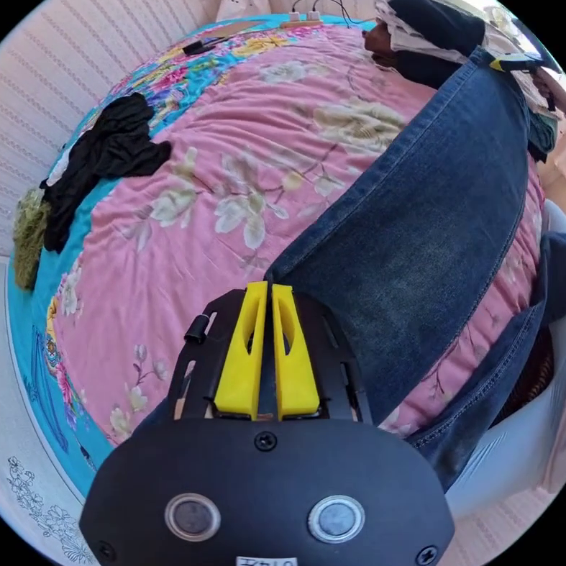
Measured from the camera, the spot at pixel (366, 113) is 12.8 in away.
The spot at pixel (250, 206) sits 13.3 in from the camera.
The distance from the spot at pixel (250, 206) to the spot at pixel (154, 254) is 8.1 in.
